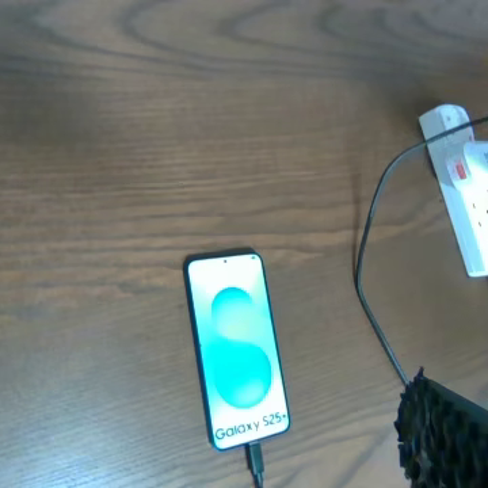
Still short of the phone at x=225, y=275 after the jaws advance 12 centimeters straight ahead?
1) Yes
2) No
1
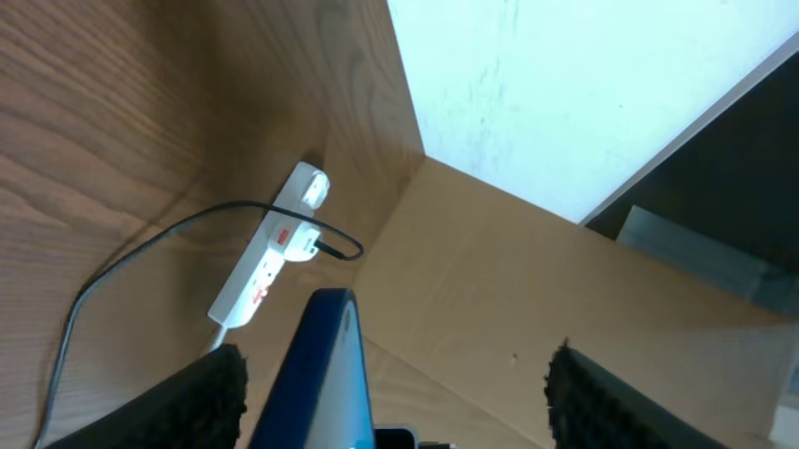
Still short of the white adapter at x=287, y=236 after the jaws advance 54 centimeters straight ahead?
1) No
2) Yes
1
